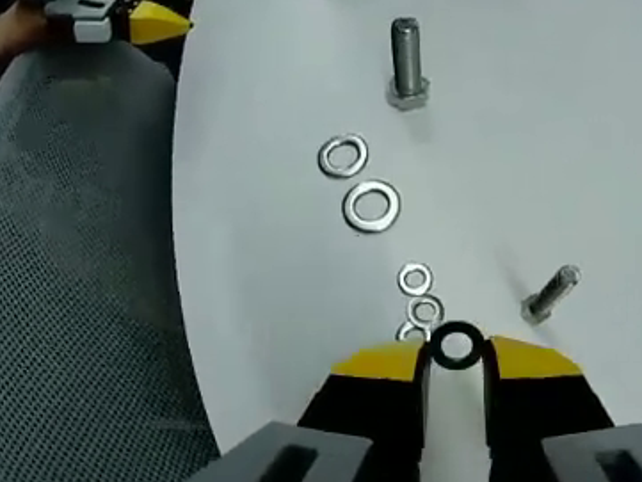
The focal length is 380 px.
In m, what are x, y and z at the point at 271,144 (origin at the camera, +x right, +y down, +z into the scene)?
(-0.040, -0.070, 0.277)

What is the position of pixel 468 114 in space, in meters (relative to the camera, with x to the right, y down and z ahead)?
(0.103, -0.090, 0.242)

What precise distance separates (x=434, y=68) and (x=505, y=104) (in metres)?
0.069

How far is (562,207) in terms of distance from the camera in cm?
19.4

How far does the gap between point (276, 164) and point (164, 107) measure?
0.172 m

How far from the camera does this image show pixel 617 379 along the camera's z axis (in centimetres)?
14.5

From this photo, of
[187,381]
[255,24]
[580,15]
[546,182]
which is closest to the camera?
[546,182]

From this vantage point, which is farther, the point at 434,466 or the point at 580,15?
the point at 580,15

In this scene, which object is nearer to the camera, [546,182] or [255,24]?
[546,182]

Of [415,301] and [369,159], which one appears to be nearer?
[415,301]

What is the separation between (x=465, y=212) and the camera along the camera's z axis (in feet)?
0.697

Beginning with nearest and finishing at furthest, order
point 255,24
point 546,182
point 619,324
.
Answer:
point 619,324 → point 546,182 → point 255,24

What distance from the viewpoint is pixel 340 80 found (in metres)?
0.290

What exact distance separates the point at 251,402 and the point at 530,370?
16.4 cm

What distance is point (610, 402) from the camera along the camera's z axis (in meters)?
0.142

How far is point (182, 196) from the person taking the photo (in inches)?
11.08

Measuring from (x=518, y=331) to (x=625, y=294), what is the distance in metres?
0.069

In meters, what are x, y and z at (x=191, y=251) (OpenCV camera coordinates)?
(-0.093, 0.010, 0.257)

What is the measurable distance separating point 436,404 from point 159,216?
0.811 feet

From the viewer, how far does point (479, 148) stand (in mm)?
228

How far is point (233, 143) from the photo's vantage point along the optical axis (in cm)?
28.9

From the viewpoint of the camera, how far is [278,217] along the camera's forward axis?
9.74 inches

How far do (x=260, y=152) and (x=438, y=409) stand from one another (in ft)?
0.692
